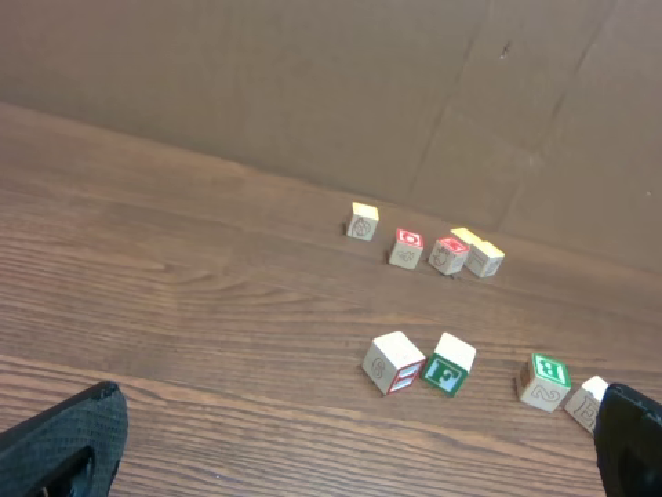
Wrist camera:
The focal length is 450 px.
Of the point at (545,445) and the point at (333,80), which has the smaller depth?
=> That would be the point at (545,445).
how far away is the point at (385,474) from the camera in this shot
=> Its depth is about 27.2 cm.
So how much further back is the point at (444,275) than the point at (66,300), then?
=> Looks like 17.4 cm.
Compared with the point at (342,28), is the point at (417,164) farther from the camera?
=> yes
